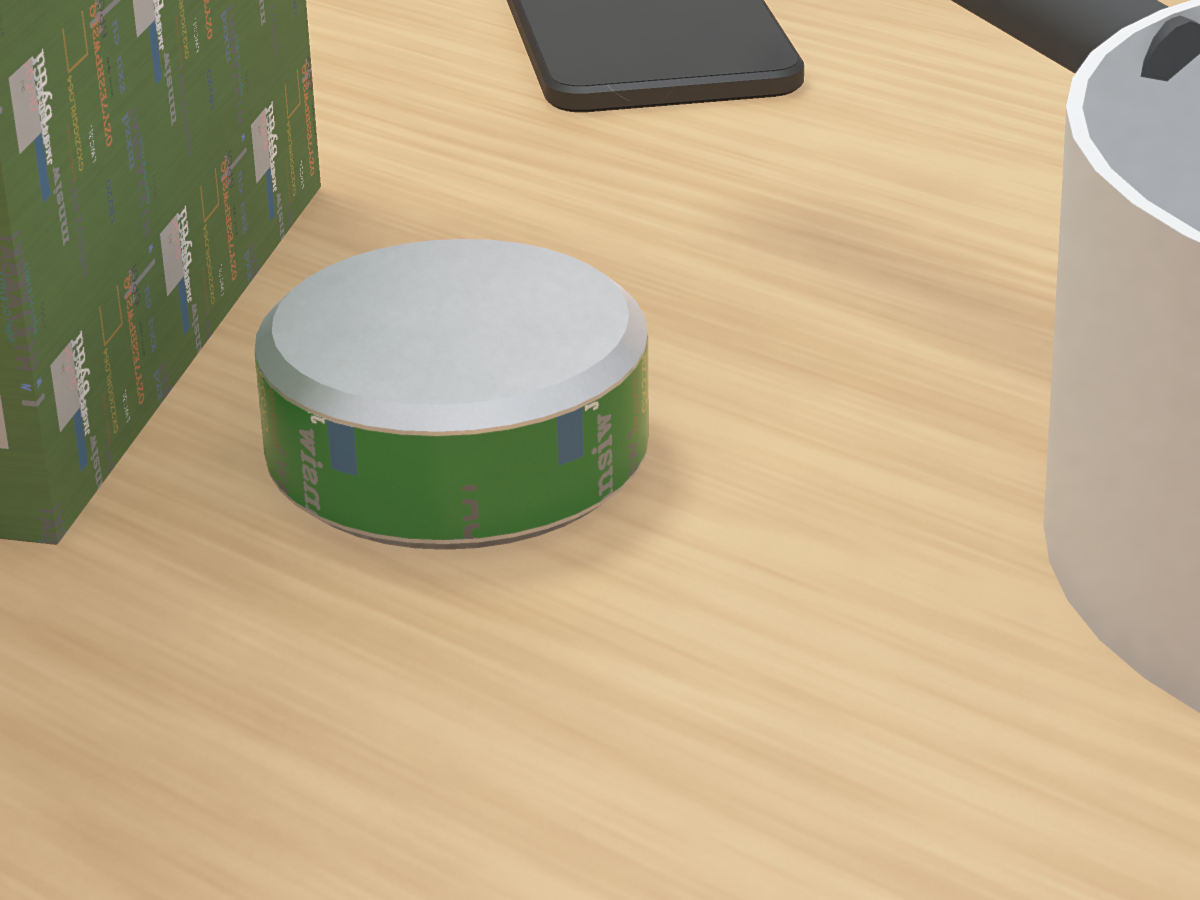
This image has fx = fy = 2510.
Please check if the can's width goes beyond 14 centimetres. No
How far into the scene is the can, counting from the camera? 51.3 centimetres
